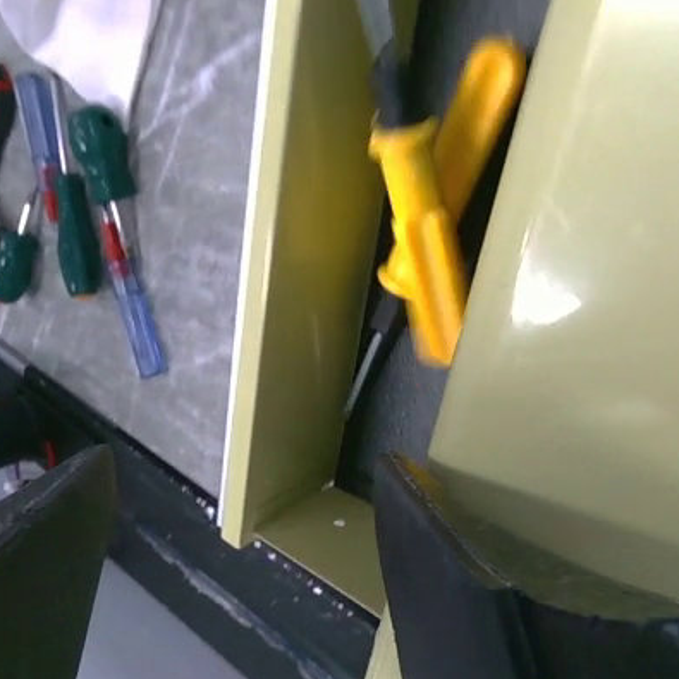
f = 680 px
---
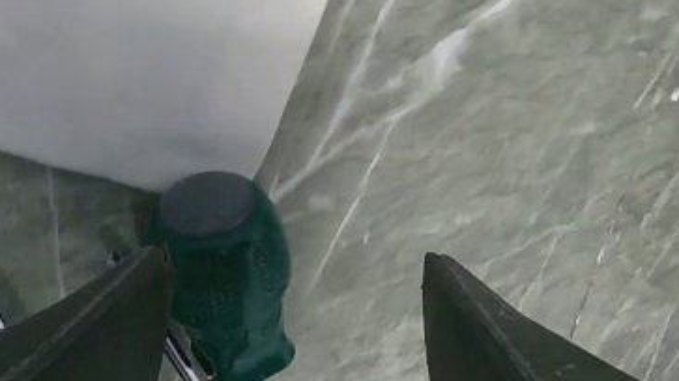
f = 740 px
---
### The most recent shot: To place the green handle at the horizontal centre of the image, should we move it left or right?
right

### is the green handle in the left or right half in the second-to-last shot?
left

